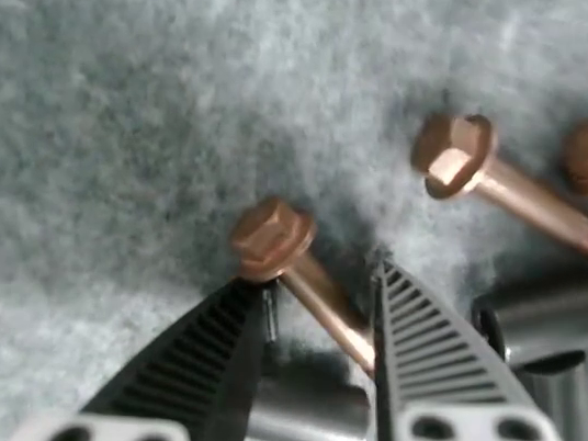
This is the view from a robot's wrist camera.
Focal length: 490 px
distance between the copper bolt at [302, 272] and point [576, 25] - 8 cm
the copper bolt at [302, 272] z-depth - 11 cm
further back: point [213, 40] or point [522, 256] - Point [522, 256]
point [576, 25] depth estimate - 11 cm
point [585, 316]–point [522, 256] distance - 2 cm
point [557, 361] z distance from camera - 12 cm
point [213, 40] to point [145, 148] straight line - 3 cm
viewer distance to point [585, 316] - 11 cm
